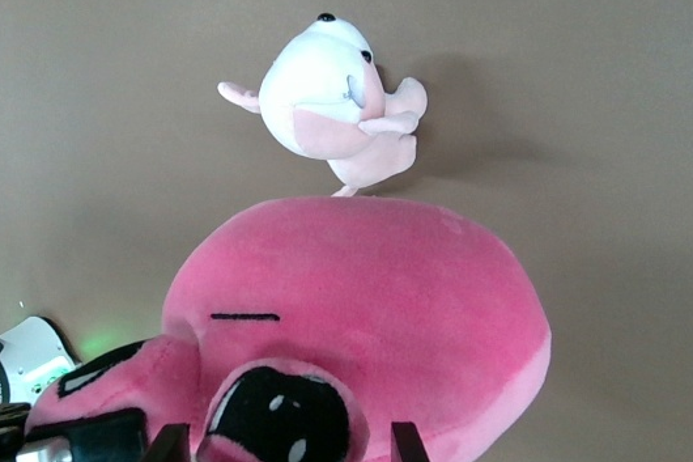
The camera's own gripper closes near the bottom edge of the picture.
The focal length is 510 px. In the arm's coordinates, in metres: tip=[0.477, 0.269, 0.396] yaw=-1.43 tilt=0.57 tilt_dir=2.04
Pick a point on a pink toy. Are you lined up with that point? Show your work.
Pink toy: pixel (323, 102)
Spot straight below the gripper: (288, 442)
Error right in the image ≈ -0.121 m, ignoring height (the point only appears right of the landing spot because of the viewpoint)
Error up in the image ≈ 0.107 m
Image right, in the arm's axes = (cos(yaw), sin(yaw)) = (cos(-1.43), sin(-1.43)) = (0.140, -0.990)
Image up, in the arm's axes = (-sin(yaw), cos(yaw)) = (0.990, 0.140)
Move = error right * image right + error up * image up = -0.121 * (0.140, -0.990) + 0.107 * (0.990, 0.140) = (0.089, 0.135) m
Goal = tip + move = (0.477, 0.269) + (0.089, 0.135) = (0.566, 0.404) m
Length of the move = sqrt(0.089^2 + 0.135^2) = 0.162 m
Lined up (within 0.02 m)? 0.162 >= 0.02, so no
